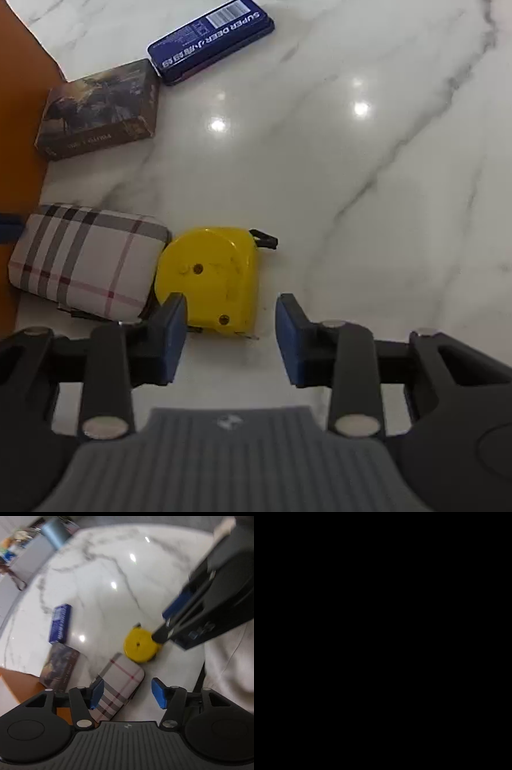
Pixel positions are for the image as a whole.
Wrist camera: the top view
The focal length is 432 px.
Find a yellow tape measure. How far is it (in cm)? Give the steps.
Pixel: (208, 277)
Endpoints: (155, 278), (258, 282)
Span in pixels = √((258 − 155)² + (282 − 278)²) = 103 px
Physical span ≈ 5.1 cm
Distance from the camera = focal length × physical span / span in pixels = 432 × 5.1 / 103 = 21.4 cm
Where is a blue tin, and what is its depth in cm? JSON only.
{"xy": [211, 40], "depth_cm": 29.0}
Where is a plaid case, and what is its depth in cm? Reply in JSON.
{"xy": [88, 260], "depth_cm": 22.2}
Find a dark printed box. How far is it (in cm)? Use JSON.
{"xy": [102, 111], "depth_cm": 27.1}
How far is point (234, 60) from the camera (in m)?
0.292
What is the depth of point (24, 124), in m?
0.274
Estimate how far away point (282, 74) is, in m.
0.274
